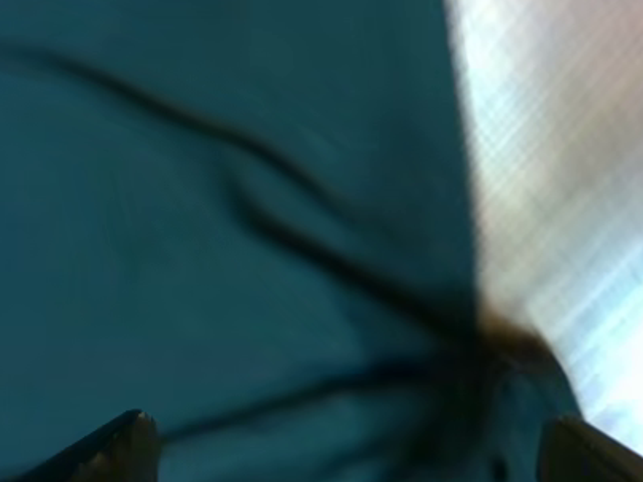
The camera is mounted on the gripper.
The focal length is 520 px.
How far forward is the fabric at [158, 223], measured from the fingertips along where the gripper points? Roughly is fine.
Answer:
The fingertips would draw level with the fabric after a forward move of 5 inches.
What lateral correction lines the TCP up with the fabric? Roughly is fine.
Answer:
I need to move sideways to line up with the fabric, and the move is 3 inches left.
